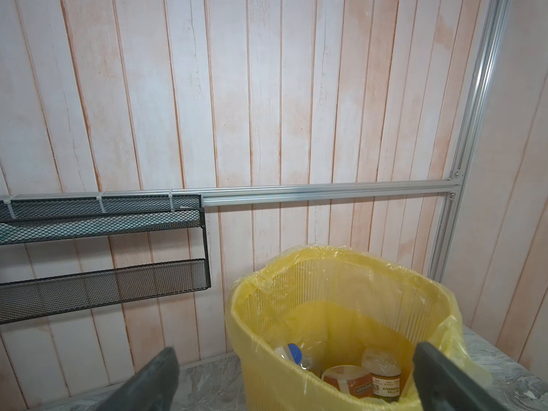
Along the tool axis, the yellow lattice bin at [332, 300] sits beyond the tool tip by 0.269 m.
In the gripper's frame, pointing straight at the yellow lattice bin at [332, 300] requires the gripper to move down.
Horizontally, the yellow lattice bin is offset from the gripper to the right.
